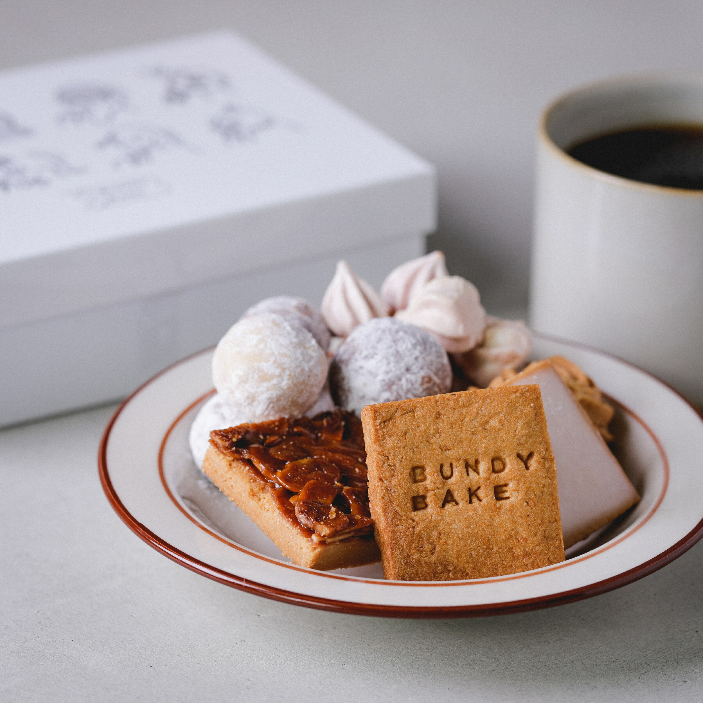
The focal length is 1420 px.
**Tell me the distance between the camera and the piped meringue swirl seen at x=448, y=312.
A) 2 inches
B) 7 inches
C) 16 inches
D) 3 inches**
C

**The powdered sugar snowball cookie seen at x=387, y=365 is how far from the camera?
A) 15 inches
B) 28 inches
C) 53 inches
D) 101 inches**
A

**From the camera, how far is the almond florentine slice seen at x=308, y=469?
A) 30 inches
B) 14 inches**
B

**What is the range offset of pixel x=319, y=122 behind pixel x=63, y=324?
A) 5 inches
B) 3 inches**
B

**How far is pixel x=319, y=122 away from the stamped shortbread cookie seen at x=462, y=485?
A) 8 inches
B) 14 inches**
A

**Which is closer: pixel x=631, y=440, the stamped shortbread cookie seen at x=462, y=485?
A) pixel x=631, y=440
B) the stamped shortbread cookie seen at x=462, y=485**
B

